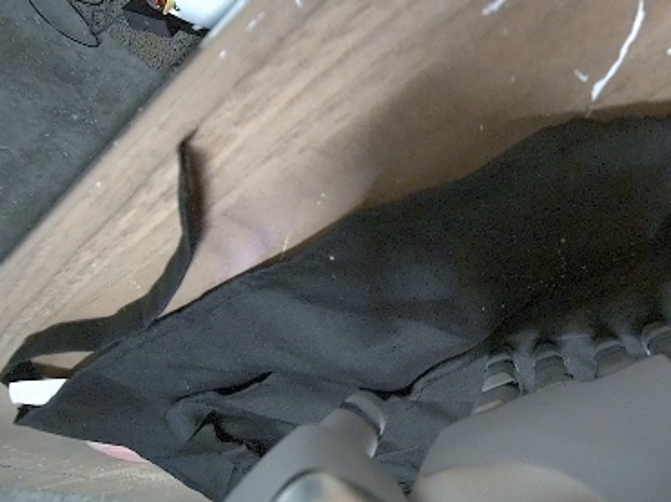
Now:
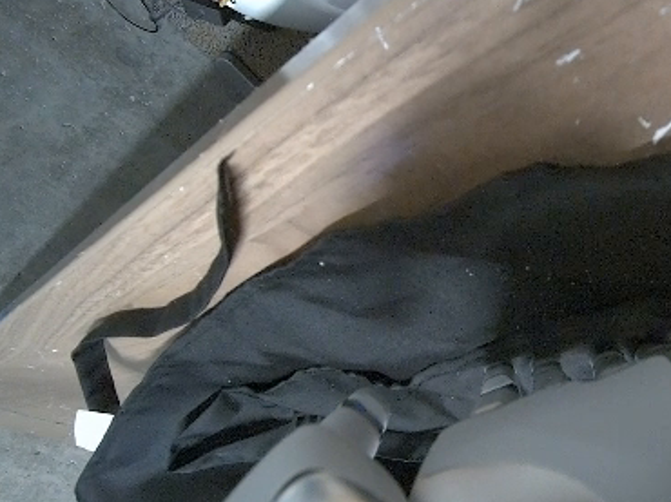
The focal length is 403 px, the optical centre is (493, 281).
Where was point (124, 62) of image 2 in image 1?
[63, 79]
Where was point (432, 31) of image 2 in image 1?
out of view
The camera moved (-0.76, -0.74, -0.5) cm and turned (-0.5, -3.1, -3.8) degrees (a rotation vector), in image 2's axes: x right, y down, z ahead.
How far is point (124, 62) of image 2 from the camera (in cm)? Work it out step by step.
Same point in image 1: (63, 79)
Lens distortion: small, but non-square pixels can throw off triangulation
Estimated depth: about 85.5 cm
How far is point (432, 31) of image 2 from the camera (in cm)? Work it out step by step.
Same point in image 1: out of view, so can't triangulate
Estimated depth: about 8.2 cm
